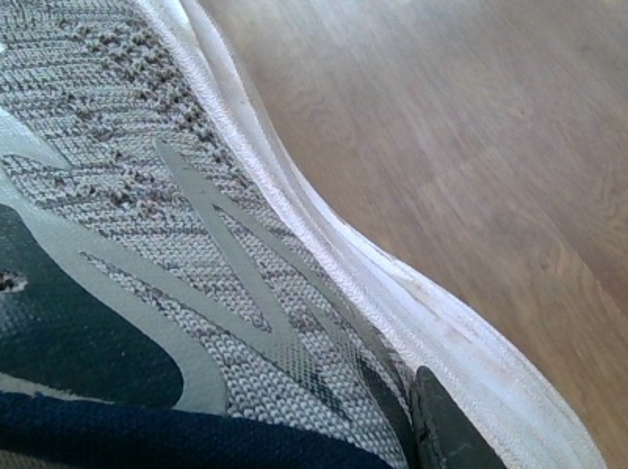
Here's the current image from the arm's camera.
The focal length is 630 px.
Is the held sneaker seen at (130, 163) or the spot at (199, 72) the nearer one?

the held sneaker seen at (130, 163)

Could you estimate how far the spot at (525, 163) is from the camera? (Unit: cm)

approximately 64.4 cm

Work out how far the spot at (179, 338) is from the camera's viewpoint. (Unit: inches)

approximately 2.8 in

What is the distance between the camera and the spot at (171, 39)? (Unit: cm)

approximately 14.9 cm

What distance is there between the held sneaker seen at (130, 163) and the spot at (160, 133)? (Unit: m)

approximately 0.015 m

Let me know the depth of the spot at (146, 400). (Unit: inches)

approximately 2.5 in

